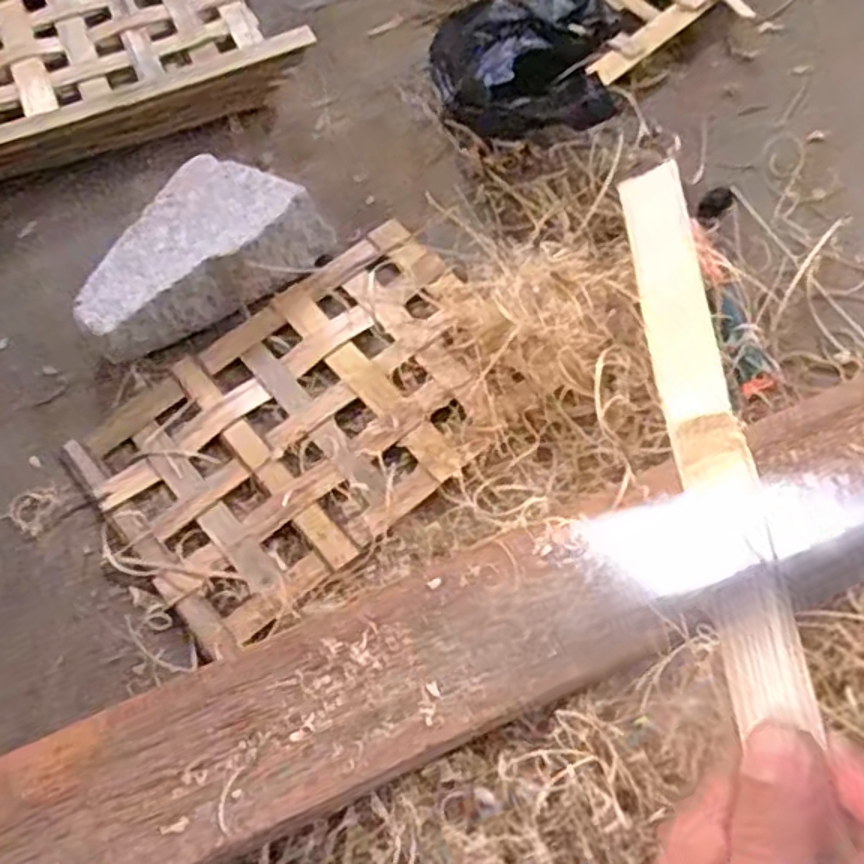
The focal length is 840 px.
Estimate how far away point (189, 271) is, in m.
0.71
